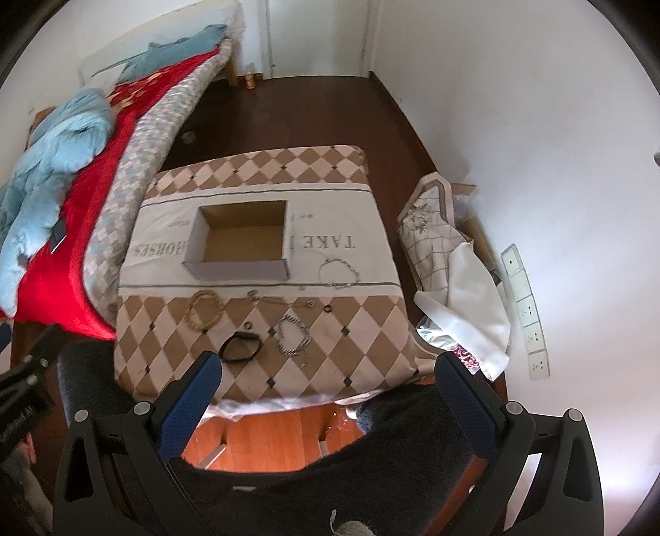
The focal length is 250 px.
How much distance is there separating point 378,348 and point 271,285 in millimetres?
213

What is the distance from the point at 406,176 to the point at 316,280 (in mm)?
1039

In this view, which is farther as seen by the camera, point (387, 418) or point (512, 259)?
point (512, 259)

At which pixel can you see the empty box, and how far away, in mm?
[241,243], 468 mm

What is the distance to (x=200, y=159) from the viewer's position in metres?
1.216

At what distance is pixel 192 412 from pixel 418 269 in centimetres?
80.9

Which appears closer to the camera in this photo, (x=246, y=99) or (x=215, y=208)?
(x=215, y=208)

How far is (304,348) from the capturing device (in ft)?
1.309

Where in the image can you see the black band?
(240, 347)

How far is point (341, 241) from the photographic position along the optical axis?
0.484 meters

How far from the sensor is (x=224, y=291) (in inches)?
16.96

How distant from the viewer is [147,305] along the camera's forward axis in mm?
408

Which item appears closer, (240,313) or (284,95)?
(240,313)

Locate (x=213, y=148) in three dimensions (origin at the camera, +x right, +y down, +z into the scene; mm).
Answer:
(-682, -789, 1259)

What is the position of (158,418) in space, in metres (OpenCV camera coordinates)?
(-0.054, 0.044, 0.058)

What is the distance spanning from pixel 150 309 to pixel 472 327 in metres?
0.796

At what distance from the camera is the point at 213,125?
4.474 feet

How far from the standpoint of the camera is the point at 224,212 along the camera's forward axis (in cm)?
43.9

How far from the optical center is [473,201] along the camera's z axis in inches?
32.89
